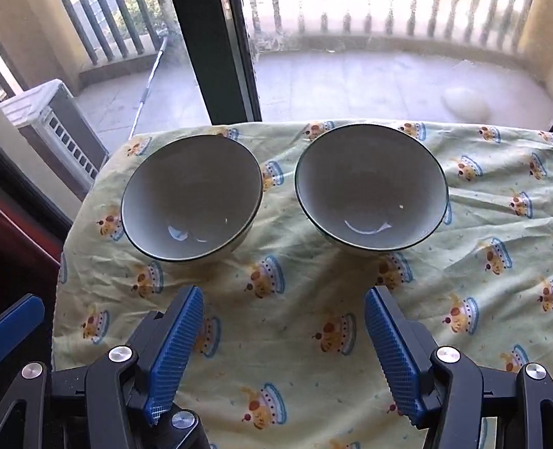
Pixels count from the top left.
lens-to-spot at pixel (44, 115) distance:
1.00 m.
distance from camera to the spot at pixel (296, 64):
1.67 m.
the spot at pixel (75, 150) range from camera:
1.24 m.
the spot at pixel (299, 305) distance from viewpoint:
0.27 m.
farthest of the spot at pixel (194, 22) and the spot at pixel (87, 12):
The spot at pixel (87, 12).
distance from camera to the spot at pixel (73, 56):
1.74 m.
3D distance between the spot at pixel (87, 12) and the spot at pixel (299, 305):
2.35 m.
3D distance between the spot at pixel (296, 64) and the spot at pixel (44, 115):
1.35 m.
